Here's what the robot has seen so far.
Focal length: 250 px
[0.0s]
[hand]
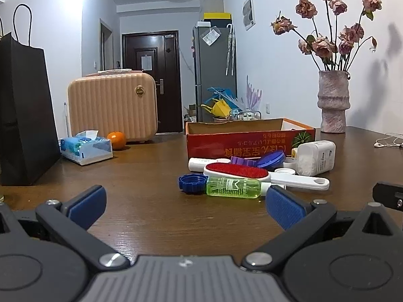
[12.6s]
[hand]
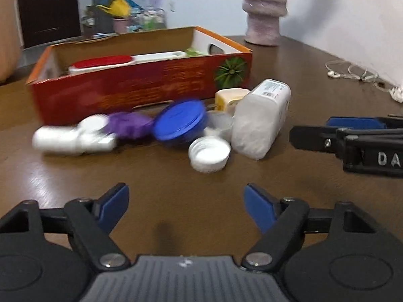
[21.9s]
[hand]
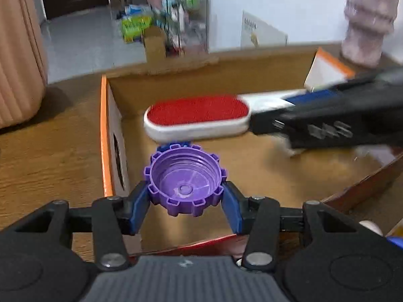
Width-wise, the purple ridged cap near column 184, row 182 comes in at 0.046 m.
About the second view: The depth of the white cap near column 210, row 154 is 0.252 m.
